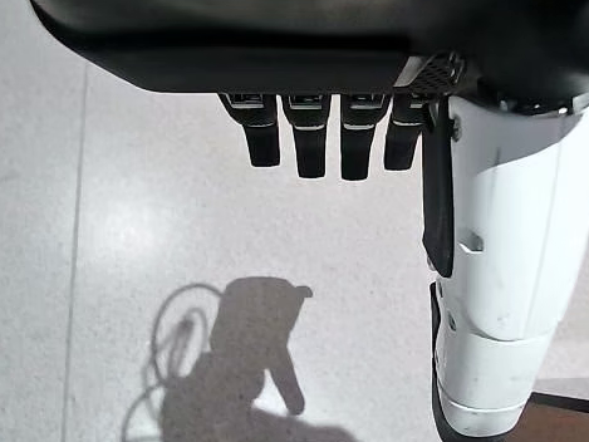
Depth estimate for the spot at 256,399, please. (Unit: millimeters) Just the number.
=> 477
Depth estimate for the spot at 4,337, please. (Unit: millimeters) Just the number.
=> 491
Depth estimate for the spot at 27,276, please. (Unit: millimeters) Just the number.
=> 521
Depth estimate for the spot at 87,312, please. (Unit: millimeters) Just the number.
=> 508
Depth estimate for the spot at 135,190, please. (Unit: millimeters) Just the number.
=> 582
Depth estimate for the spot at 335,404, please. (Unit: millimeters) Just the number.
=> 479
